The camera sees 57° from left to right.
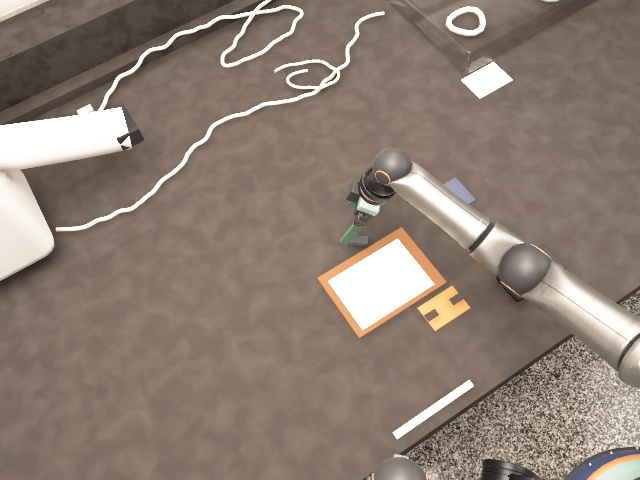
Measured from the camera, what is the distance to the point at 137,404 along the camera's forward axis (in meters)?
1.150

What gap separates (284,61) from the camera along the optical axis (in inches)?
60.90

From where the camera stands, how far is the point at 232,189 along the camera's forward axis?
1.370 metres

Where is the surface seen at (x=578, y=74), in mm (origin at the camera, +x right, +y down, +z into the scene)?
(640, -410, 1465)

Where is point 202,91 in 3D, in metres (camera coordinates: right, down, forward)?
(-0.301, -0.381, 1.516)

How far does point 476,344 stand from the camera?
116.3 cm

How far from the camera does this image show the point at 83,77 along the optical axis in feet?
5.000

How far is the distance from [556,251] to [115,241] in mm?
959

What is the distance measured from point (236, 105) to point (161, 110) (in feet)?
0.627

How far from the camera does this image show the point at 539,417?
176.1 centimetres

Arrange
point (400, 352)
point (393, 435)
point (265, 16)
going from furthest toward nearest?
point (265, 16), point (400, 352), point (393, 435)

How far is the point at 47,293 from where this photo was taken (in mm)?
1274

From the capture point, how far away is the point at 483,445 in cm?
173.4

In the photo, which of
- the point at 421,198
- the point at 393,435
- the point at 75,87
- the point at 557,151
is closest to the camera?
the point at 421,198

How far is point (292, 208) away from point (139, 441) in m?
0.574

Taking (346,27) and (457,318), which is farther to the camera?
(346,27)

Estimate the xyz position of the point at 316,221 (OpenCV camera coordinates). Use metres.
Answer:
(-0.008, -0.041, 1.316)

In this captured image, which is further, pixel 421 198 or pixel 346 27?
pixel 346 27

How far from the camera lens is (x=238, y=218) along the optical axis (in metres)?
1.332

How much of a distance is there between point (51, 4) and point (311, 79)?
0.669 meters

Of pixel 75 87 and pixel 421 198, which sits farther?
pixel 75 87

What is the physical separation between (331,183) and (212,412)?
563 millimetres

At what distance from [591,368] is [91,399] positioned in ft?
4.739
